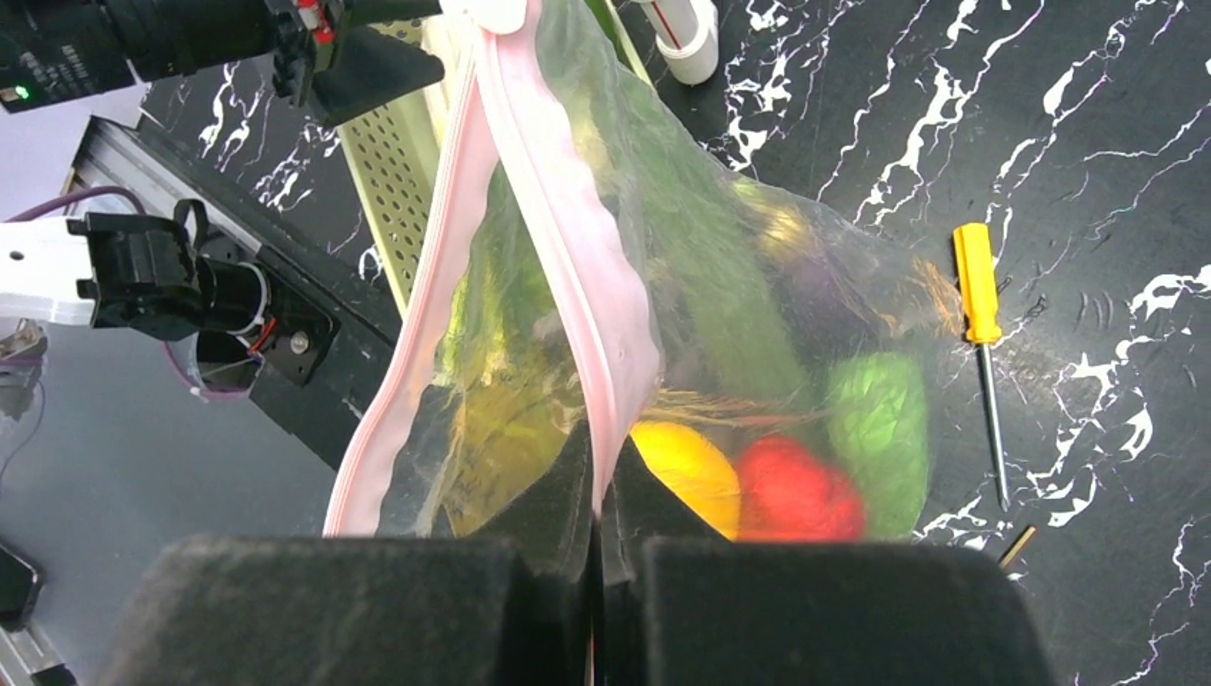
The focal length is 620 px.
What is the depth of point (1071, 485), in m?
0.338
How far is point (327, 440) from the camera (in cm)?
53.2
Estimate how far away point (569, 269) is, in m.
0.099
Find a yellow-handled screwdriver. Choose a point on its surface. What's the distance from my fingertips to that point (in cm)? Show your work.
Where the fingertips would meet: pixel (573, 423), depth ≈ 14.9 cm
Yellow-handled screwdriver: pixel (973, 242), depth ≈ 35.0 cm
Forward = object depth - fingertip depth = 35.0 - 14.9 = 20.1 cm
Right of the fingertips ≈ 21.7 cm
Down from the fingertips ≈ -7.9 cm
Total distance = √(forward² + right² + down²) = √(20.1² + 21.7² + (-7.9)²) = 30.6 cm
